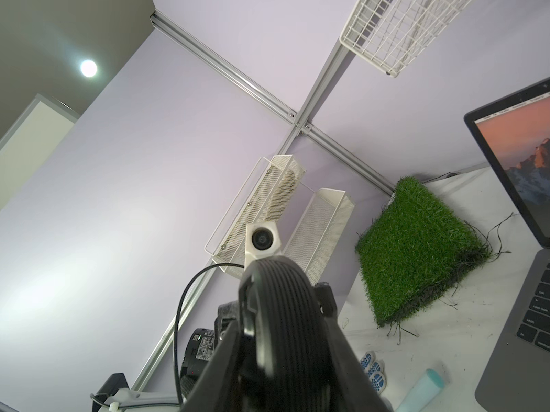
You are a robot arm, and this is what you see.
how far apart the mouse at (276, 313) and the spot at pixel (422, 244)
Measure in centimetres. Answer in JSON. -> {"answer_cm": 53.0}
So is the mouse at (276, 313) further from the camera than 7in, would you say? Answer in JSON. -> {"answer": false}
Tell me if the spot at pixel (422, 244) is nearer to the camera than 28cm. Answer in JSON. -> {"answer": false}
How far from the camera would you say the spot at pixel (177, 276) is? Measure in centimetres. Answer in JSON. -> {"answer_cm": 68.5}
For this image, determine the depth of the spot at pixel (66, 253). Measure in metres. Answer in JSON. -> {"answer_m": 0.653}
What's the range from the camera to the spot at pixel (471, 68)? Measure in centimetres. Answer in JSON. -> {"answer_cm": 37.6}
